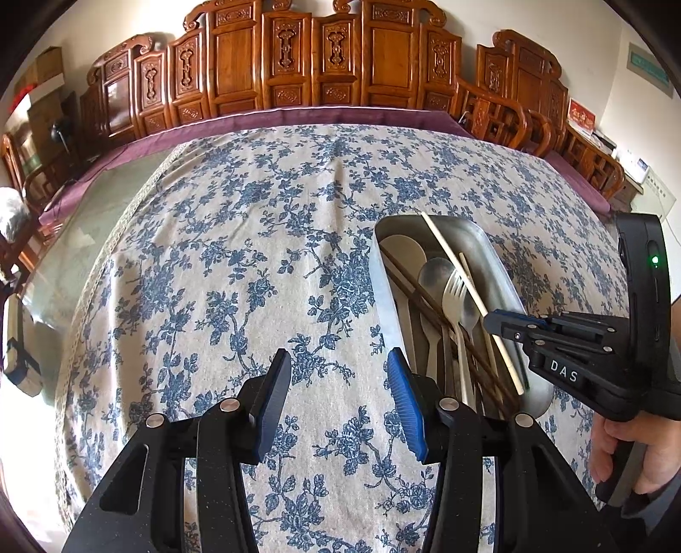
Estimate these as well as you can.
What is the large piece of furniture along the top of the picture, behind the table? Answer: A carved wooden bench
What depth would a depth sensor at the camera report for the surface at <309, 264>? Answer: about 10.8 in
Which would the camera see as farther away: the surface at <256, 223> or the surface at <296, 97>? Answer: the surface at <296, 97>
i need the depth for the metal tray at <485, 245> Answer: about 9.4 in
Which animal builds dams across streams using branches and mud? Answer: A beaver
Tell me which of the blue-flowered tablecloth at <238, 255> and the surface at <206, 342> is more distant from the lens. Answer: the blue-flowered tablecloth at <238, 255>
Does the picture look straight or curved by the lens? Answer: Curved, with wide-angle distortion
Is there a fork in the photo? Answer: Yes, there is a fork among the utensils.
